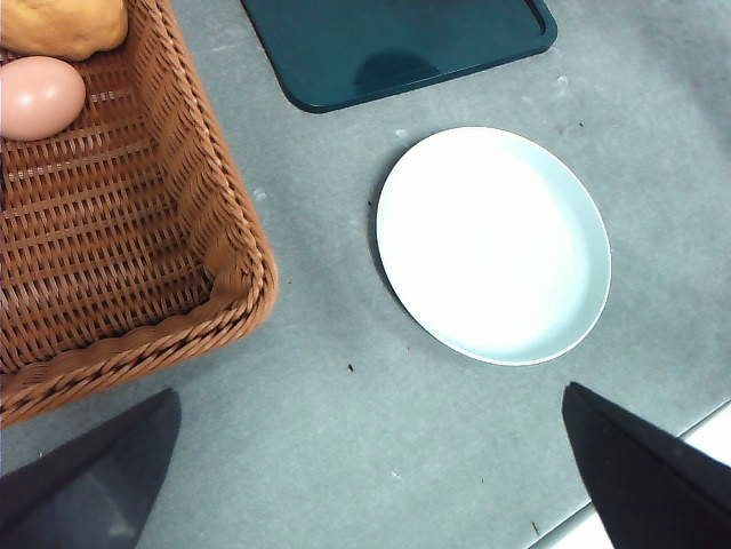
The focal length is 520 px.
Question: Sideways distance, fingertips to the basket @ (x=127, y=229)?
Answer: Left: 0.158 m

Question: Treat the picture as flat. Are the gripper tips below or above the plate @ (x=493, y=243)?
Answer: Below

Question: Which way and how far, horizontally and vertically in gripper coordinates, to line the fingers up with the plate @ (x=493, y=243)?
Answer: Right: 0.090 m, down: 0.045 m

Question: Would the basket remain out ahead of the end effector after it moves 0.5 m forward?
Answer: No

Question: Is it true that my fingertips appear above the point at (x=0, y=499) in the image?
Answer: Yes

